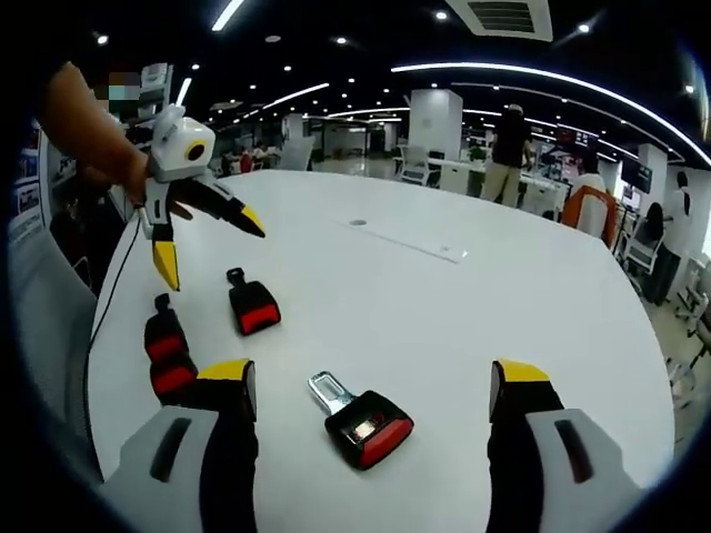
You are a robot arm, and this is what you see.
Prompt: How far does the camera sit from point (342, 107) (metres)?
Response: ~5.601 metres.

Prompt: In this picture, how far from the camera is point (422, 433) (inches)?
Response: ~5.7 inches.

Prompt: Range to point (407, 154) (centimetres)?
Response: ~308.7 centimetres.

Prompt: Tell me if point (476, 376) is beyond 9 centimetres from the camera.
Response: Yep.

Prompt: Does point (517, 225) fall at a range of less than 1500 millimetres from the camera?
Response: Yep.

